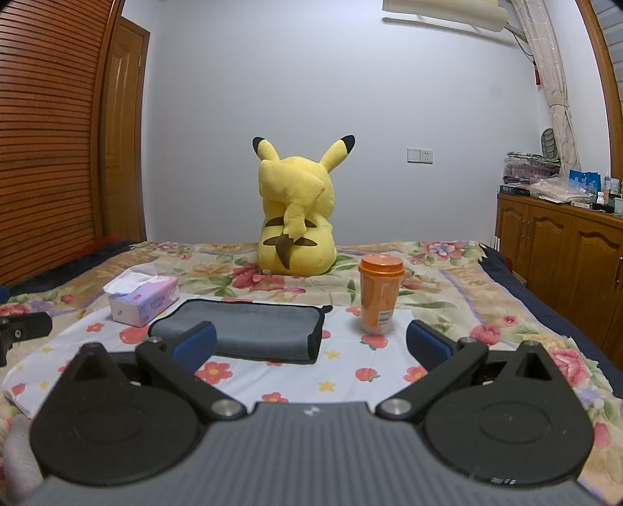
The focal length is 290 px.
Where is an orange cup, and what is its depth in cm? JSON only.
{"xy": [381, 273], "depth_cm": 46.0}
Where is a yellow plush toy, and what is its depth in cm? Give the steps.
Pixel: (295, 245)
Endpoints: (304, 158), (306, 276)
Size in the image = sqrt((306 - 304)**2 + (276 - 158)**2) = 118 px
True size ~ 34.7 cm
Depth = focal length * true size / size in the image = 290 * 34.7 / 118 = 85.3 cm
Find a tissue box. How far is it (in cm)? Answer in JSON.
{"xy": [135, 308], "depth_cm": 47.0}
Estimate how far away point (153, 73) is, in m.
1.61
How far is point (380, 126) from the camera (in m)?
1.63
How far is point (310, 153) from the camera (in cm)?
171.9
